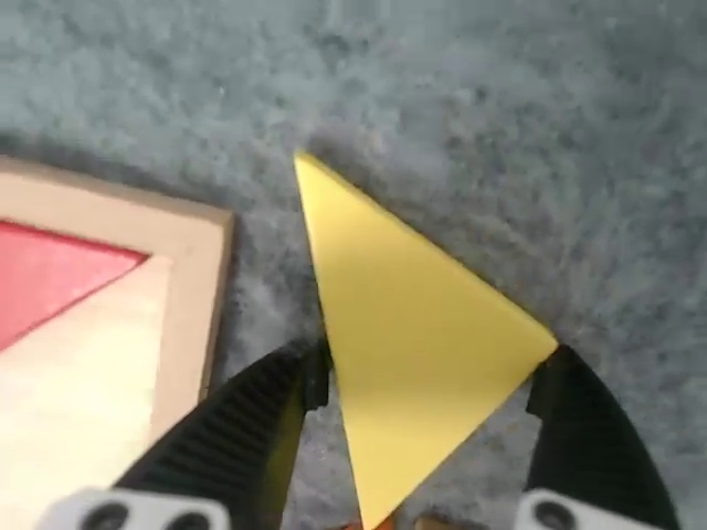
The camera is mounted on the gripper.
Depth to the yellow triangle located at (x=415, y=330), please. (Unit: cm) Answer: Close to 10.6 cm.
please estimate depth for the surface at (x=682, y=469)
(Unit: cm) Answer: Close to 12.5 cm.
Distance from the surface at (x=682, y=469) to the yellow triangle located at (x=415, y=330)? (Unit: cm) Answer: They're about 8.1 cm apart.
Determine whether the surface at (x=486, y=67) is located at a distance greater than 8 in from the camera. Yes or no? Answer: No
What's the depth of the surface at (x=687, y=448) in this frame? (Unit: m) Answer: Around 0.122 m.
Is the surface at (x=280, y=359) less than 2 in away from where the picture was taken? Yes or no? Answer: No
